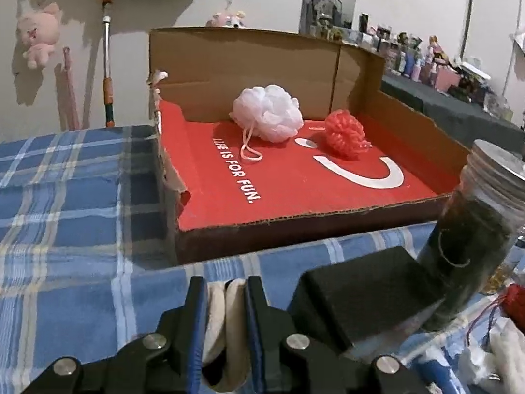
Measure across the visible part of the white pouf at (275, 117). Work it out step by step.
True size ~ 7.6 cm
Edges: (241, 127), (300, 111)
Size in pixels = sqrt((300 - 241)**2 + (127 - 111)**2) = 61 px
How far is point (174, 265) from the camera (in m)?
0.20
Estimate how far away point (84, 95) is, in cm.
106.8
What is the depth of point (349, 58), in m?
0.40
